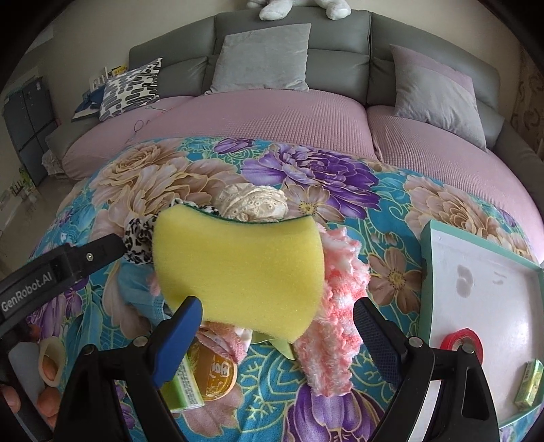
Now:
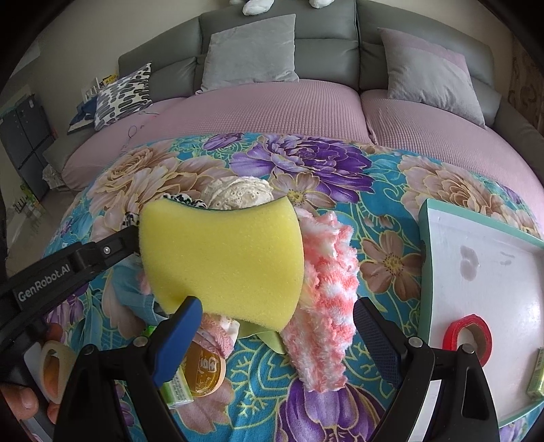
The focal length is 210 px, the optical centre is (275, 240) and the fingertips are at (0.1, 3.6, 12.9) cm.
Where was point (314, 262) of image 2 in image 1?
[327, 275]
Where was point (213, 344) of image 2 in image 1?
[226, 350]
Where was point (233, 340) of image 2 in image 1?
[247, 346]
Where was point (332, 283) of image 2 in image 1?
[343, 295]
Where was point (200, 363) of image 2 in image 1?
[211, 367]
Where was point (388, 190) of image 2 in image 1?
[393, 208]
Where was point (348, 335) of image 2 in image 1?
[356, 344]
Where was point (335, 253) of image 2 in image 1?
[352, 270]
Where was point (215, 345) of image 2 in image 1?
[228, 351]
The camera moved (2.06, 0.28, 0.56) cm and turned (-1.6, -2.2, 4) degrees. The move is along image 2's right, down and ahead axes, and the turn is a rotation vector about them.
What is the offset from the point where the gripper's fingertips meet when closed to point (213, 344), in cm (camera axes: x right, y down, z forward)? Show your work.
Same point in image 1: (226, 350)
Lens distortion: too large to triangulate
Estimated depth ≈ 12.6 cm
Right of the camera ≈ -4.2 cm
Down from the camera ≈ 7.2 cm
Offset = (right, down, depth) - fingertips = (-4.2, 7.2, 12.6) - (0.1, 3.6, 12.9) = (-4.3, 3.6, -0.3) cm
Between the fingers? no
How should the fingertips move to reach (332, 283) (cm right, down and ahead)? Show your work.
Same point in image 1: (343, 295)
Lens distortion: too large to triangulate
Estimated depth ≈ 12.9 cm
Right of the camera = (x - centre x) * depth / focal length = (332 - 275) * 12.9 / 210 = 3.5 cm
Down from the camera = (y - centre y) * depth / focal length = (283 - 240) * 12.9 / 210 = 2.6 cm
Offset = (right, down, depth) - fingertips = (3.5, 2.6, 12.9) - (0.1, 3.6, 12.9) = (3.4, -1.0, 0.0) cm
Between the fingers? maybe
